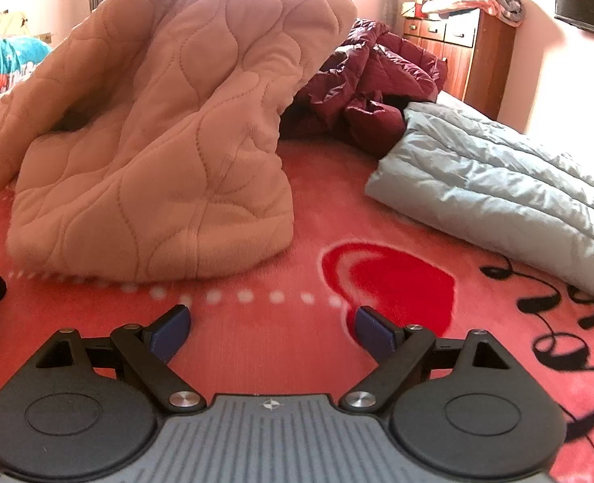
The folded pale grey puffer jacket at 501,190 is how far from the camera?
188 millimeters
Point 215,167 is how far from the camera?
142 millimeters
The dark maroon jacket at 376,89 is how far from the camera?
292 millimeters
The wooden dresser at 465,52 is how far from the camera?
1149 millimeters
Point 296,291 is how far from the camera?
155 millimeters
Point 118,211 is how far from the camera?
128 millimeters
